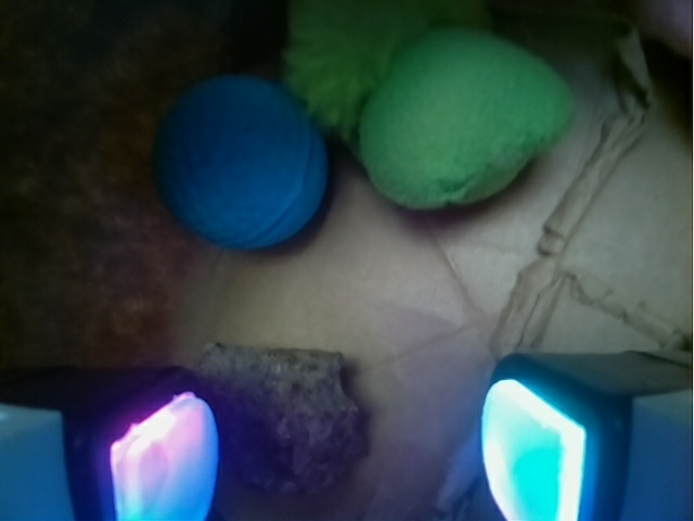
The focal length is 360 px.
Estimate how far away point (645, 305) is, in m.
0.070
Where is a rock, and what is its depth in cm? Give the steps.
Pixel: (290, 426)
Edges: (279, 492), (284, 349)
Span in pixels = √((284 − 279)² + (492 − 349)²) = 143 px
Actual span ≈ 2.9 cm
Distance from the camera = focal length × actual span ÷ span in pixels = 360 × 2.9 ÷ 143 = 7.3 cm
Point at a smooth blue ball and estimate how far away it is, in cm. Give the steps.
Pixel: (242, 162)
Edges: (178, 100), (303, 225)
Span in pixels = √((303 − 178)² + (225 − 100)²) = 177 px
Actual span ≈ 3.9 cm
Distance from the camera = focal length × actual span ÷ span in pixels = 360 × 3.9 ÷ 177 = 7.9 cm
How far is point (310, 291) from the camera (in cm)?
9.5
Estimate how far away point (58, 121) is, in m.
0.073
